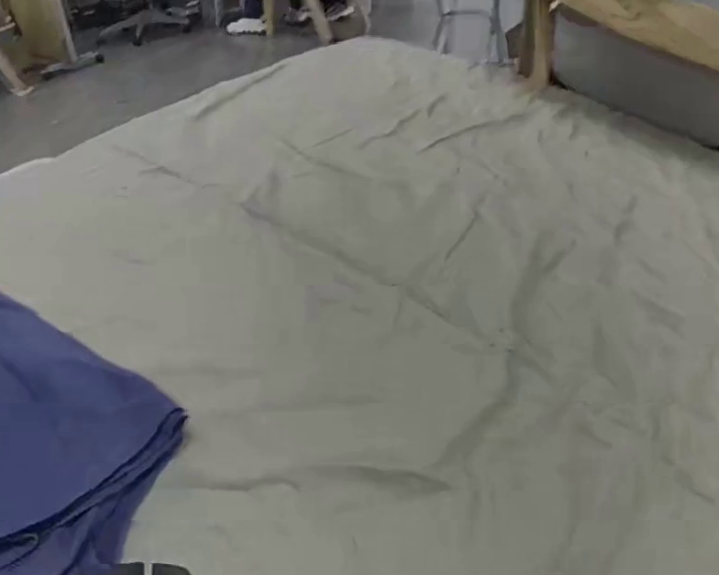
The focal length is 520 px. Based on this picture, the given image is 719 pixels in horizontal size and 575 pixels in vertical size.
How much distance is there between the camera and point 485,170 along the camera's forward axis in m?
0.602

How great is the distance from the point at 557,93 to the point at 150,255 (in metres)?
0.770

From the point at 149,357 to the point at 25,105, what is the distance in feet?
8.502

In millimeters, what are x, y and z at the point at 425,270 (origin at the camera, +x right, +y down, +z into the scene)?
(57, -14, 447)

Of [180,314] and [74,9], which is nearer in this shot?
[180,314]

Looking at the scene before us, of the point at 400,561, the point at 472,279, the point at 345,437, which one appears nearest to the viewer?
the point at 400,561

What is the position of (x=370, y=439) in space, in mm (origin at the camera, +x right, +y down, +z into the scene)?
(9, 92, 317)

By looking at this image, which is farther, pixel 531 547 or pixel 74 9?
pixel 74 9

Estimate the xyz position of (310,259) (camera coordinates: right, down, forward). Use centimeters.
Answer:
(-4.1, -2.4, 44.6)

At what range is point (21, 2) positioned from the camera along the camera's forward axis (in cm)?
241.4

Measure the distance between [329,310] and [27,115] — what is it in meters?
2.449

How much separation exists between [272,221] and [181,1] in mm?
3591

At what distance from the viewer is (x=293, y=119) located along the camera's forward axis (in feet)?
2.212

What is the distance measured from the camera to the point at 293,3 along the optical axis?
3152 millimetres

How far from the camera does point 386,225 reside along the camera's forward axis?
49.4 centimetres

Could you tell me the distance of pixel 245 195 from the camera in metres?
0.518

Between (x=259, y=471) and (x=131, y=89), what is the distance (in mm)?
2483

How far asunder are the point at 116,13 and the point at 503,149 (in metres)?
3.564

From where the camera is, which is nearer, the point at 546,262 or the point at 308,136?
the point at 546,262

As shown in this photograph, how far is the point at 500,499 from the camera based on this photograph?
0.966ft

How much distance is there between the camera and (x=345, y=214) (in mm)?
503

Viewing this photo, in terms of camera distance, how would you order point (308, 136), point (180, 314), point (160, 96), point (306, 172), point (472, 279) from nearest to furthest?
point (180, 314) → point (472, 279) → point (306, 172) → point (308, 136) → point (160, 96)

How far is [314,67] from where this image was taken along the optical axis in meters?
0.865
